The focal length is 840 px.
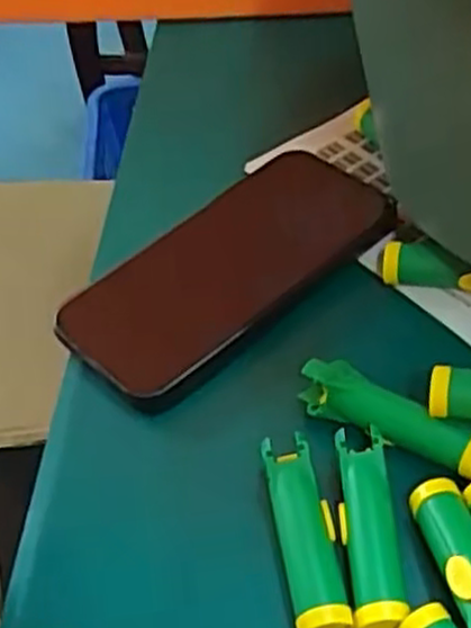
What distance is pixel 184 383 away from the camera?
0.367 metres

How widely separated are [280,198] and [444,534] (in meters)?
0.203

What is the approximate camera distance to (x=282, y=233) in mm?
415

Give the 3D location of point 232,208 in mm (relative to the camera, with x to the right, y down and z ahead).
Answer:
(0, -51, 433)

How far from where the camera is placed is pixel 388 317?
1.283ft

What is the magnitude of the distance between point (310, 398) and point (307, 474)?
4.4 cm

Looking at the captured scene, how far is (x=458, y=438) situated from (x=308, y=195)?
6.59 inches

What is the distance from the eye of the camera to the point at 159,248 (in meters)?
0.419

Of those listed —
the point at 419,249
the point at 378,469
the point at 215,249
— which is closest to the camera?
the point at 378,469

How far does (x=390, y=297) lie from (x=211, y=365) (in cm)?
9.1

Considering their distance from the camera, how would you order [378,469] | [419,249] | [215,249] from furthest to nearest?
[215,249]
[419,249]
[378,469]

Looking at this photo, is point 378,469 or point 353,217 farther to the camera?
point 353,217

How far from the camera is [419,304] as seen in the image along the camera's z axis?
1.263ft

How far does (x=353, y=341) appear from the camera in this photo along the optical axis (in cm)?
39.1

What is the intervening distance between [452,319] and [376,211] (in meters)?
0.078

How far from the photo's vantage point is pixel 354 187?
0.440 metres

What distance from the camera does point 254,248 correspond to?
16.33 inches

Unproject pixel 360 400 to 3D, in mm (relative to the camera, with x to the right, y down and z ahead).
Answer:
(50, 34, 330)

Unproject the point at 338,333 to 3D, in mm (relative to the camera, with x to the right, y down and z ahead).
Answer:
(49, 10, 392)

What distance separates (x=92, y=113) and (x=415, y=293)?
3.721ft

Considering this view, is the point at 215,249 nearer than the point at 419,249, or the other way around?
the point at 419,249

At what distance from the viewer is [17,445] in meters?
0.662
